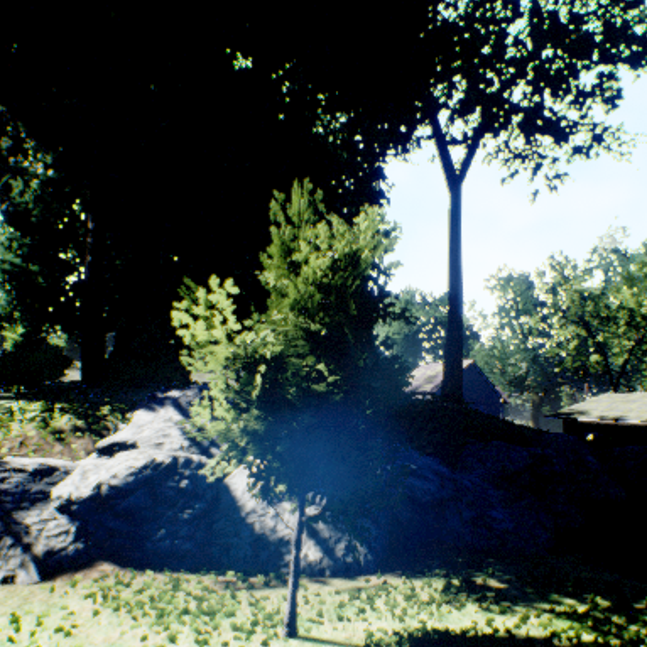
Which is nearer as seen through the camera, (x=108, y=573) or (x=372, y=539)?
(x=108, y=573)

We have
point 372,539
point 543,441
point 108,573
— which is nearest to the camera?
point 108,573

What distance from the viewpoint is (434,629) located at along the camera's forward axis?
5946 mm

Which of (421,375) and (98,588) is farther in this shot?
(421,375)

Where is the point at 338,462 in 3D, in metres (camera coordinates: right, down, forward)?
(0.19, 1.60, 5.96)

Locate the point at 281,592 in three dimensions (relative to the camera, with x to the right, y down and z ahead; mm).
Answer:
(-596, 3853, 7290)

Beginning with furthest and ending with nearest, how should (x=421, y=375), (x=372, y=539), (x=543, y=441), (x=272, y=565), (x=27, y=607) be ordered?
1. (x=421, y=375)
2. (x=543, y=441)
3. (x=372, y=539)
4. (x=272, y=565)
5. (x=27, y=607)

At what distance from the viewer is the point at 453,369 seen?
1805 cm

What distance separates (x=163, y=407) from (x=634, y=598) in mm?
8901

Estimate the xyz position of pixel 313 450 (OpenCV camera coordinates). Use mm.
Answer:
(-96, 1417, 5791)

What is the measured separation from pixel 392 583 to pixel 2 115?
21999mm

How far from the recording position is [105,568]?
310 inches

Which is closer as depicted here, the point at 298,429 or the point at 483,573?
the point at 298,429

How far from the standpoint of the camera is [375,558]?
8.92 metres

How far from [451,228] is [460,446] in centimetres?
913

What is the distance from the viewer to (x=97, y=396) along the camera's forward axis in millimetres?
12858

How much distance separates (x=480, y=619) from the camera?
6500 mm

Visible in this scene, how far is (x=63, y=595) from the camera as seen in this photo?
676 cm

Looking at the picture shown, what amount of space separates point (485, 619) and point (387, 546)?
317 centimetres

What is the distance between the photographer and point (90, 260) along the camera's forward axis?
20.6 meters

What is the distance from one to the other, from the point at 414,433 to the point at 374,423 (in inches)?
264

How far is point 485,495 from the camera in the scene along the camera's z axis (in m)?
11.0

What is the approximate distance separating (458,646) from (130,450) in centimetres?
661
